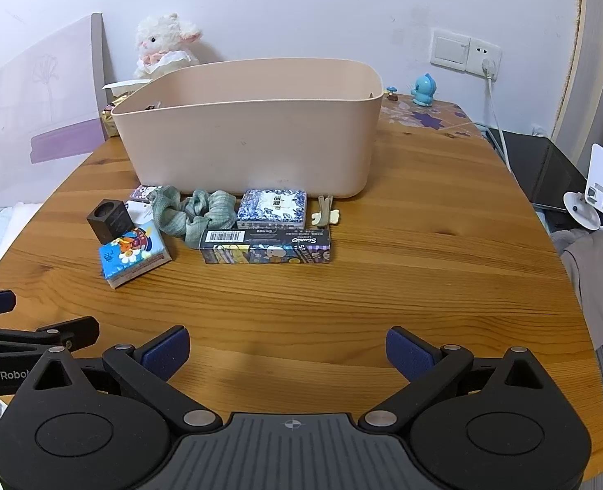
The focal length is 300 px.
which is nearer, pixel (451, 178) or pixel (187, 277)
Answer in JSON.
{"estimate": "pixel (187, 277)"}
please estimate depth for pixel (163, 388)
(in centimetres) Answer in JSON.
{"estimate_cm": 6.5}
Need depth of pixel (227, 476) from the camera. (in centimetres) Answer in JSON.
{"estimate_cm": 3.9}
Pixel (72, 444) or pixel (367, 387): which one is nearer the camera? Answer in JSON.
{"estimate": "pixel (72, 444)"}
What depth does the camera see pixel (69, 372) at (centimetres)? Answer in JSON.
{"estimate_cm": 6.1}
